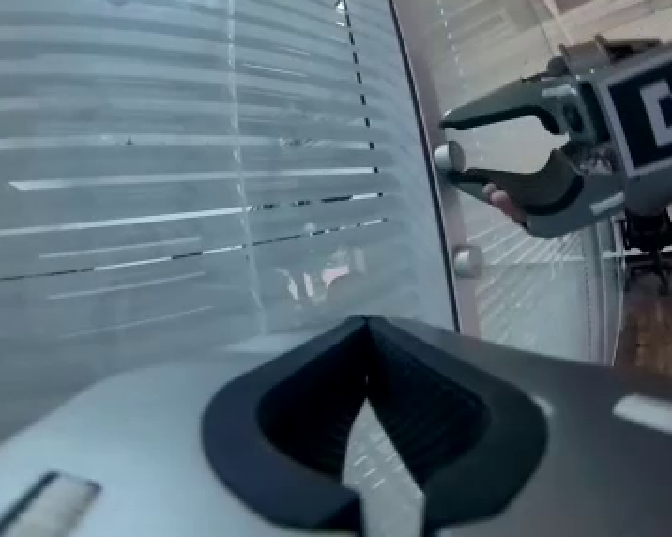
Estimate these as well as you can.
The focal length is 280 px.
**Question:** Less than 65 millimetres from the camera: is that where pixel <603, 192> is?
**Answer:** No

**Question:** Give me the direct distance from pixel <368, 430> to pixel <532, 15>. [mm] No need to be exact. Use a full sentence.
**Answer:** The Euclidean distance from pixel <368, 430> to pixel <532, 15> measures 1310 millimetres.

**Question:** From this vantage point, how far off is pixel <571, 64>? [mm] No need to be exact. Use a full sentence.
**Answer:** The distance between the camera and pixel <571, 64> comes out to 105 millimetres.

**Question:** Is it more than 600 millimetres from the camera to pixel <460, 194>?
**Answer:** No

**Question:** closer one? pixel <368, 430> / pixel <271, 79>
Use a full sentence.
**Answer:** Looking at pixel <368, 430> and pixel <271, 79>, what sits nearer the lens is pixel <271, 79>.

